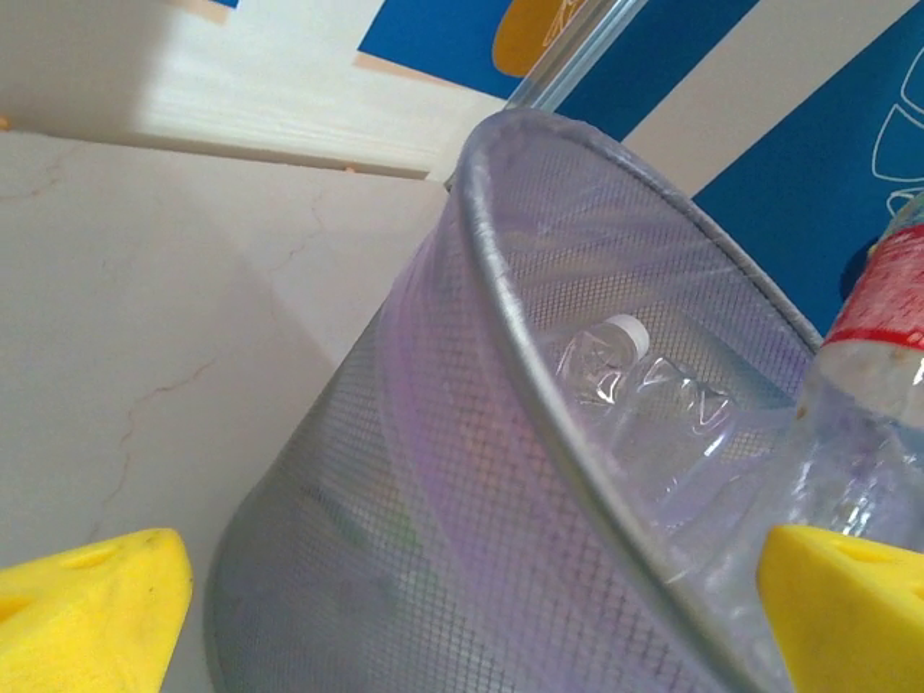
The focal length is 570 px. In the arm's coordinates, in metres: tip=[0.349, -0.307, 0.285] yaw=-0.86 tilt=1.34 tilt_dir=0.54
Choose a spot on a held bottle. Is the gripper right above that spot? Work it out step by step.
Held bottle: pixel (884, 311)
Where the gripper would land: below the image
Gap right in the image: about 0.133 m
Gap up in the image: about 0.104 m
Image right, in the arm's axes = (cos(yaw), sin(yaw)) = (cos(-0.86), sin(-0.86)) = (0.652, -0.758)
Image up, in the arm's axes = (-sin(yaw), cos(yaw)) = (0.758, 0.652)
Move = gap right * image right + gap up * image up = 0.133 * (0.652, -0.758) + 0.104 * (0.758, 0.652) = (0.166, -0.033) m
New position = tip + move = (0.349, -0.307) + (0.166, -0.033) = (0.515, -0.340) m
Length of the move = sqrt(0.166^2 + (-0.033)^2) = 0.169 m
Lined up (within 0.02 m)? 0.169 >= 0.02, so no
